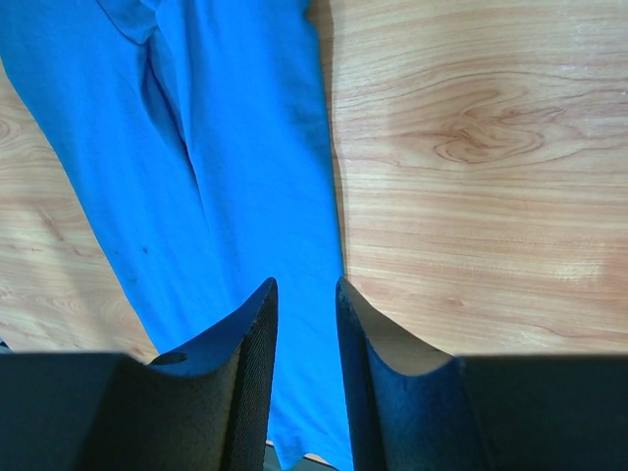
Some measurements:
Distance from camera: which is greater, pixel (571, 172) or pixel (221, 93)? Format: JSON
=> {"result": "pixel (221, 93)"}
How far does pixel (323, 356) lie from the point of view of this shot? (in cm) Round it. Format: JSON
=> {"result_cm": 30}
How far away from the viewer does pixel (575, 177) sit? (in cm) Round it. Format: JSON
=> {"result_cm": 17}
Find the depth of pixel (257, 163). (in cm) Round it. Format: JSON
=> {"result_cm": 22}
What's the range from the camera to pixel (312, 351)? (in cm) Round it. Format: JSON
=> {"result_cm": 31}
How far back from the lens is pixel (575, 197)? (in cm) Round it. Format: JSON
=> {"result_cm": 17}
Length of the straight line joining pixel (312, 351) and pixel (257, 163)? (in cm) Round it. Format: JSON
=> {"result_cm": 16}
